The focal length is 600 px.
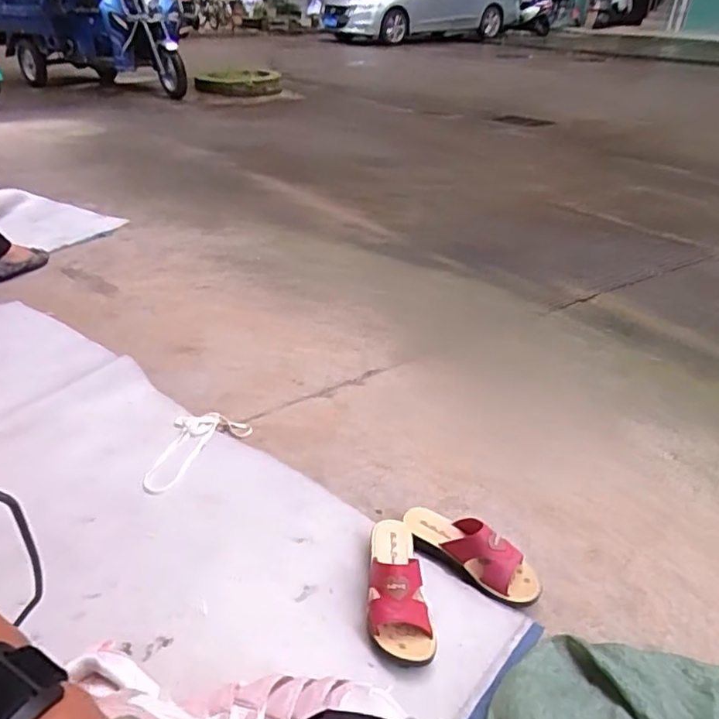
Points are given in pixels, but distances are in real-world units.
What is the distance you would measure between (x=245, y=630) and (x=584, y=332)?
1.25 meters

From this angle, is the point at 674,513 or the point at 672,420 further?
the point at 672,420

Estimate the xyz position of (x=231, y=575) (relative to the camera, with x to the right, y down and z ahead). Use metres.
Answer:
(-0.194, 0.325, 0.899)

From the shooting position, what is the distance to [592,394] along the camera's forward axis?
1.42 metres

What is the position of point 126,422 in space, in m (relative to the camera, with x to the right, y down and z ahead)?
(-0.469, 0.126, 1.198)

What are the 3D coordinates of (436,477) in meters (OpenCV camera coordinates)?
(0.143, 0.222, 1.119)

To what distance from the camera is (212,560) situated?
92.4 centimetres

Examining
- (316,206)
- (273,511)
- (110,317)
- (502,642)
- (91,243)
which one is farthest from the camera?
(316,206)

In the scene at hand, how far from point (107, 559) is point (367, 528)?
15.98 inches

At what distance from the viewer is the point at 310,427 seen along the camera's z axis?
1.24 metres

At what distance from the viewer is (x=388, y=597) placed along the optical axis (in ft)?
2.67

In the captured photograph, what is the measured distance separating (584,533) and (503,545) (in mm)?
200

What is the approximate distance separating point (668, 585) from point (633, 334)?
927 millimetres

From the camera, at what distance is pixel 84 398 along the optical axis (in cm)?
129.0

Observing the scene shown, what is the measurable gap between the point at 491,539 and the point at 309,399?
554mm

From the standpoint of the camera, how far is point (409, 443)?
47.95 inches

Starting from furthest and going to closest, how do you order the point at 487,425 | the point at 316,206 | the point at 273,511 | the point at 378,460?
1. the point at 316,206
2. the point at 487,425
3. the point at 378,460
4. the point at 273,511

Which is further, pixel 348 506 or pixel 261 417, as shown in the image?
pixel 261 417

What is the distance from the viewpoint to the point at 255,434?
120.6 cm

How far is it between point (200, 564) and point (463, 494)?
1.524 feet

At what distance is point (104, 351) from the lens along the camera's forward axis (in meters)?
1.42

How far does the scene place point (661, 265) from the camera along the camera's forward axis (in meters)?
2.16
